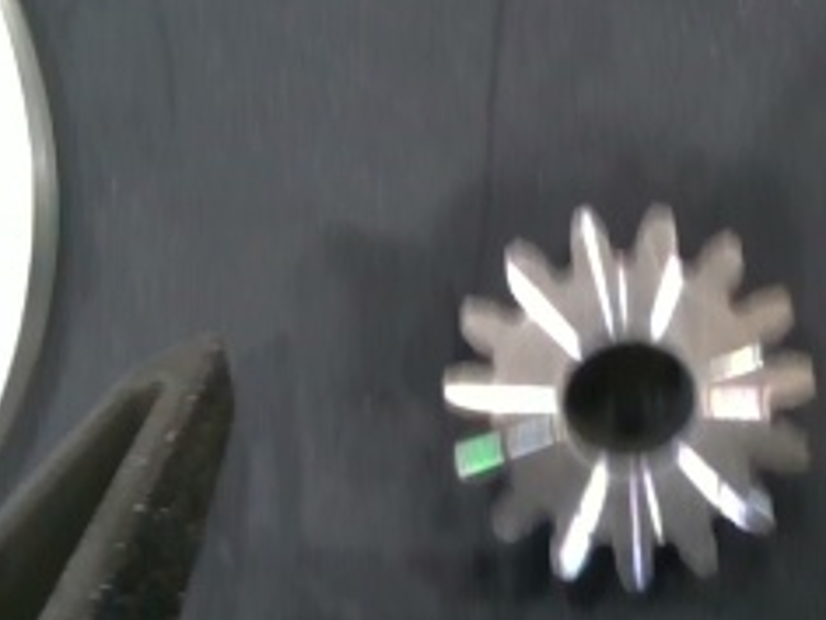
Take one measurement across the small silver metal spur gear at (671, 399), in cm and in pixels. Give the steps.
Real size ≈ 4.3 cm
Opposite edges: (446, 399), (810, 399)
Size in pixels = 810 - 446 = 364 px
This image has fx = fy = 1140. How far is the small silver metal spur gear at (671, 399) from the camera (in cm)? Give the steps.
Depth = focal length × real size / size in pixels = 1140 × 4.3 / 364 = 13.5 cm
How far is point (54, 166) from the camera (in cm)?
15.2
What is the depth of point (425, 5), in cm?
14.8
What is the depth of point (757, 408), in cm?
13.1
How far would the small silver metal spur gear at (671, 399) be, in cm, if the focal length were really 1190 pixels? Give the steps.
Depth = focal length × real size / size in pixels = 1190 × 4.3 / 364 = 14.1 cm
